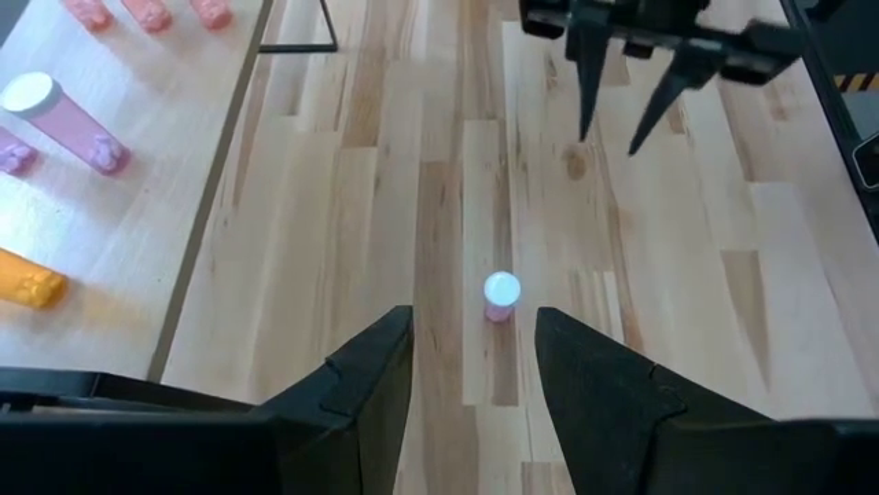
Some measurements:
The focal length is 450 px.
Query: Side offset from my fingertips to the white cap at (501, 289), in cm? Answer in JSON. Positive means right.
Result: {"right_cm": 3.3}
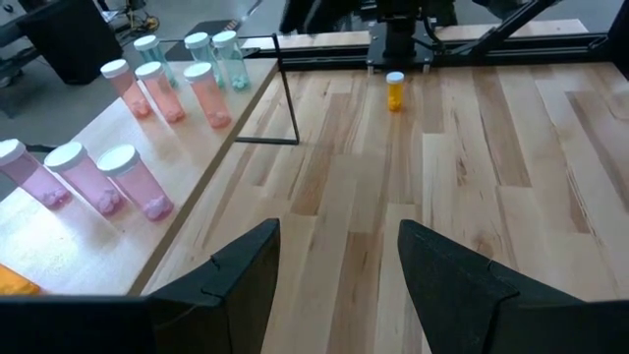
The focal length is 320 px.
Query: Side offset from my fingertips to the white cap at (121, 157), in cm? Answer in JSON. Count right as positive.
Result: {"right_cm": -14.2}
